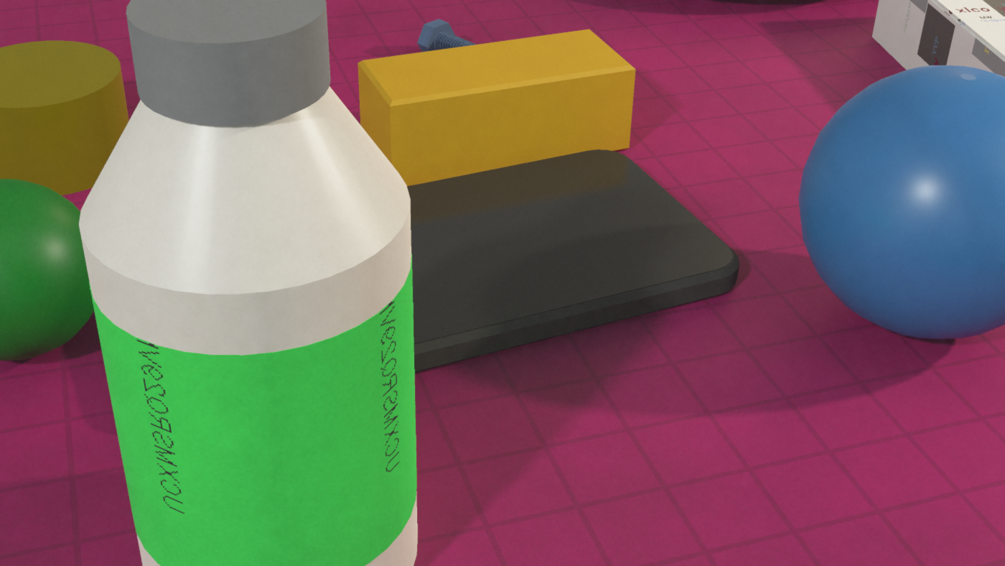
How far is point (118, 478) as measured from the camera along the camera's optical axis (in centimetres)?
27.5

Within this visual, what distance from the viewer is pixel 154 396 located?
0.207 meters

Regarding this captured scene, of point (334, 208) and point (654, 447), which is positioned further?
point (654, 447)

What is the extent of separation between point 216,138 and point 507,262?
0.493ft

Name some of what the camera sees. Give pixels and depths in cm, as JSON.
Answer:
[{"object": "ball", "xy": [913, 202], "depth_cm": 28.5}]

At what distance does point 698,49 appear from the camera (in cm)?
47.6

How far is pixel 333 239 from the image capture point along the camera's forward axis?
19.8cm

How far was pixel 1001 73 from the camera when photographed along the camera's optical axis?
1.318ft

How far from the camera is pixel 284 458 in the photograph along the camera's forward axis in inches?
8.33

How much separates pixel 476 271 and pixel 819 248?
0.282ft

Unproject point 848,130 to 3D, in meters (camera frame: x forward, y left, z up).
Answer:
(0.301, -0.081, 0.036)

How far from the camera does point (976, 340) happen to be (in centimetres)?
32.4

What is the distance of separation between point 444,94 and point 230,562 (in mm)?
183

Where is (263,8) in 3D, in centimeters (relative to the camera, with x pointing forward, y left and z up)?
(19.5, 3.6, 4.2)

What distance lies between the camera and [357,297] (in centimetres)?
20.3

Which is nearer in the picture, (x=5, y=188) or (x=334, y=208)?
(x=334, y=208)

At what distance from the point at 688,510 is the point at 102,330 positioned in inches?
5.00

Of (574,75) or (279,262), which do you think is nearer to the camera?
(279,262)
